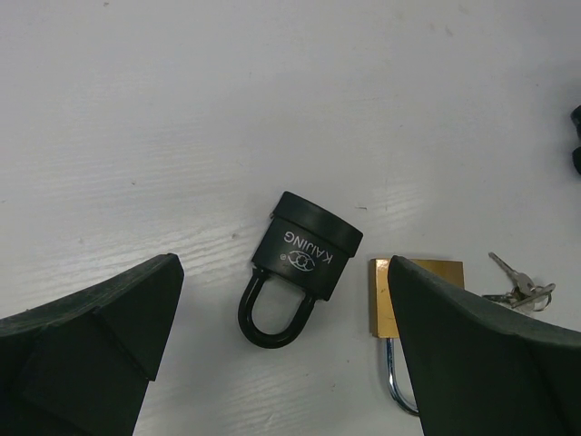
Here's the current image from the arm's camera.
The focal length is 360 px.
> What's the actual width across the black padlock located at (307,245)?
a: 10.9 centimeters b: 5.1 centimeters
b
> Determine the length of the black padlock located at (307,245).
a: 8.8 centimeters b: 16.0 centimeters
a
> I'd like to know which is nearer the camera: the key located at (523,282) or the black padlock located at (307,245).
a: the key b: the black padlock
b
